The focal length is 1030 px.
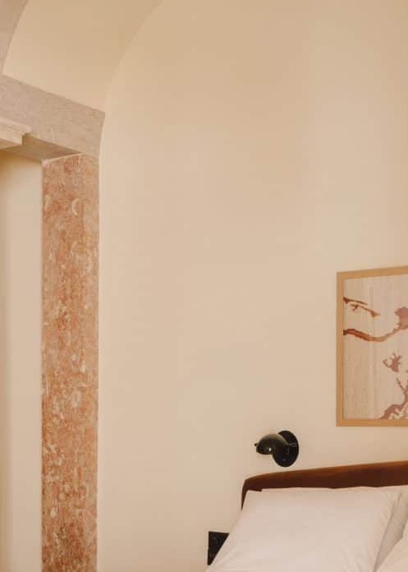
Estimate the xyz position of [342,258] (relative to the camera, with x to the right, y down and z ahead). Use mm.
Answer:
(609, -122, 4590)

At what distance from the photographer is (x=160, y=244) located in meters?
5.16

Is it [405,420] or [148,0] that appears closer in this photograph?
[405,420]

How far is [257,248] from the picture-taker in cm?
484

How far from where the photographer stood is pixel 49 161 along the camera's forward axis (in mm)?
5390

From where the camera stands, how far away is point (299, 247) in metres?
4.72

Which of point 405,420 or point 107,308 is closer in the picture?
point 405,420

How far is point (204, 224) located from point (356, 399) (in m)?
1.15

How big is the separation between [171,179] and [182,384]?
3.33 ft

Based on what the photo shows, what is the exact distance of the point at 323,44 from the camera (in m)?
4.75

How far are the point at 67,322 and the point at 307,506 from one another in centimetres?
175

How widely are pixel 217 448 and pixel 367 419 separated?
2.60 ft

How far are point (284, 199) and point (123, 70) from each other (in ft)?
4.04

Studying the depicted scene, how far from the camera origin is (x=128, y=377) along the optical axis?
17.1 feet

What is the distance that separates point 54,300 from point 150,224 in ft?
2.08

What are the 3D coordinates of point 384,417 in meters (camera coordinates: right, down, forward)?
(0.75, 0.55, 4.39)

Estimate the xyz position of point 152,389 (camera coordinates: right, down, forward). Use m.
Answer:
(-0.26, 0.51, 5.11)

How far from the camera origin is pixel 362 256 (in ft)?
14.9

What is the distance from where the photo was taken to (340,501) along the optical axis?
13.2 ft

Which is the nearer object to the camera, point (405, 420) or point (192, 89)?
point (405, 420)

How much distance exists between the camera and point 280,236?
188 inches
